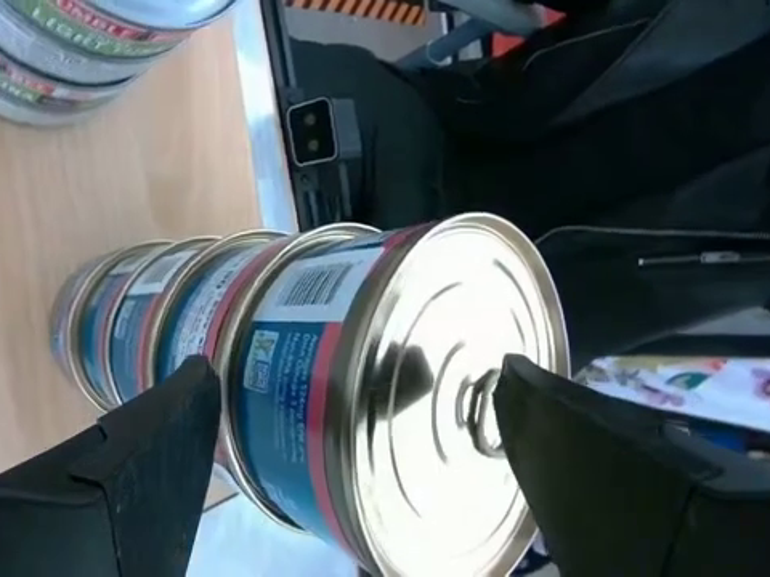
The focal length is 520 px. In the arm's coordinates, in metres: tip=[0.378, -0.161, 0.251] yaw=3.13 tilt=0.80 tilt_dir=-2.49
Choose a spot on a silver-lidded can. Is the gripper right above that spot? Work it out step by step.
Silver-lidded can: pixel (119, 29)
Where the gripper would land: (356, 384)
Offset right in the picture ≈ -0.029 m
Offset up in the picture ≈ 0.106 m
Picture right, in the arm's axes = (cos(yaw), sin(yaw)) = (cos(3.13), sin(3.13)) = (-1.000, 0.012)
Picture up, in the arm's axes = (-sin(yaw), cos(yaw)) = (-0.012, -1.000)
Move = offset right × picture right + offset up × picture up = -0.029 × (-1.000, 0.012) + 0.106 × (-0.012, -1.000) = (0.028, -0.106) m
Goal = tip + move = (0.378, -0.161) + (0.028, -0.106) = (0.406, -0.267) m
Distance to move = √(0.028² + (-0.106)²) = 0.110 m
Lined up (within 0.02 m)? 0.110 ≥ 0.02, so no
